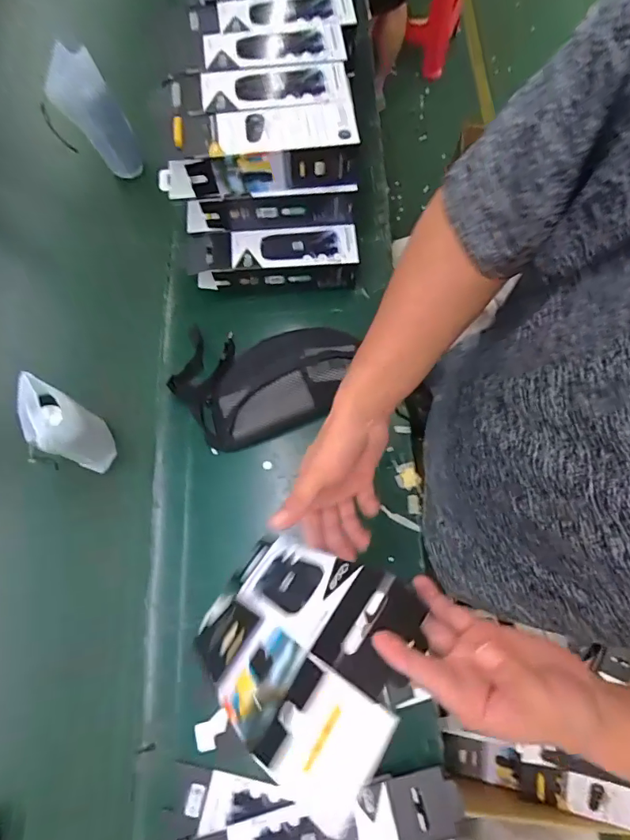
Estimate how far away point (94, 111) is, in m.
0.766
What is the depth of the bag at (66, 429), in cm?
61.0
